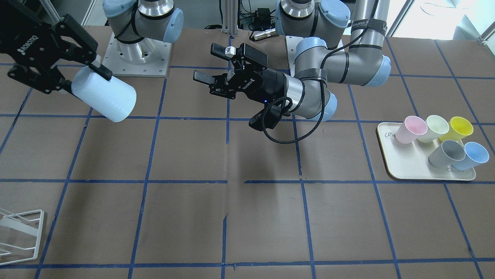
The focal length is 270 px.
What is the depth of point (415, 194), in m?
0.862
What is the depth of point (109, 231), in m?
0.765
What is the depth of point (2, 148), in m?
0.867
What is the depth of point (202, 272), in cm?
72.0
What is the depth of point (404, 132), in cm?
89.9
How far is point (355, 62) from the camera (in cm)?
62.5
